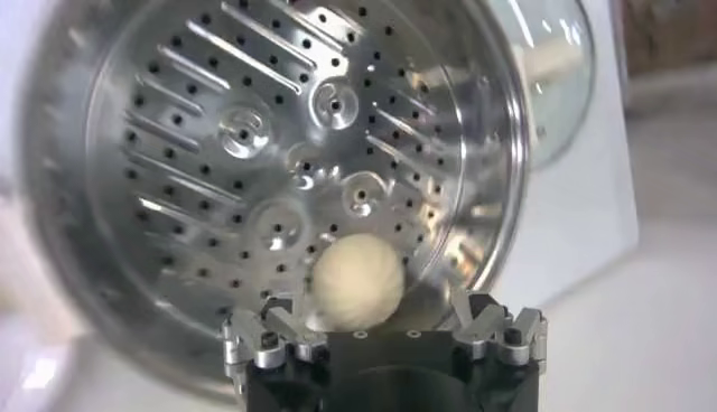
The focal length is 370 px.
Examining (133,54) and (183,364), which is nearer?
(183,364)

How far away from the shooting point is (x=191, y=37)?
0.791ft

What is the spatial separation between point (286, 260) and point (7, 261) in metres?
0.160

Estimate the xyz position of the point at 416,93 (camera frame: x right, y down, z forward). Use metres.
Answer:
(0.045, -0.099, 0.305)

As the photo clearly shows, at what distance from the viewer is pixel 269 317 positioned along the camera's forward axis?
0.175m

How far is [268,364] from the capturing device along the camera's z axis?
0.466 ft

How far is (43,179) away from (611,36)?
0.710 m

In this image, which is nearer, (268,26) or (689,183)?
(268,26)

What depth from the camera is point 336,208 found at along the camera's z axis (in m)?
0.297

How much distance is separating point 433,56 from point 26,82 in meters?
0.256

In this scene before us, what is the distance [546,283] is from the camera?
584 mm

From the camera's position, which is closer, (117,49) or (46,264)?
(46,264)

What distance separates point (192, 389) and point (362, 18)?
273 mm

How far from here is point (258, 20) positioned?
25.4 cm

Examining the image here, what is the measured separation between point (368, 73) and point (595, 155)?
475 mm

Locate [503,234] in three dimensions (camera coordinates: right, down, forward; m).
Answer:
(0.107, 0.016, 0.278)

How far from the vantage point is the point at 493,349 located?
151mm

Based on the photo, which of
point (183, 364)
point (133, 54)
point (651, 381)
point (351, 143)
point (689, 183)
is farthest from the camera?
point (689, 183)

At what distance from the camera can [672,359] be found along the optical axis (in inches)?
18.21

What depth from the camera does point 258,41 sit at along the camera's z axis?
0.256 m

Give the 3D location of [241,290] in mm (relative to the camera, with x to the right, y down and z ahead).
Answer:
(-90, 59, 278)

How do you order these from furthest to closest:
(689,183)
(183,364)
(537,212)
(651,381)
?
(689,183)
(537,212)
(651,381)
(183,364)

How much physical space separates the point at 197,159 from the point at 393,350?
0.189m
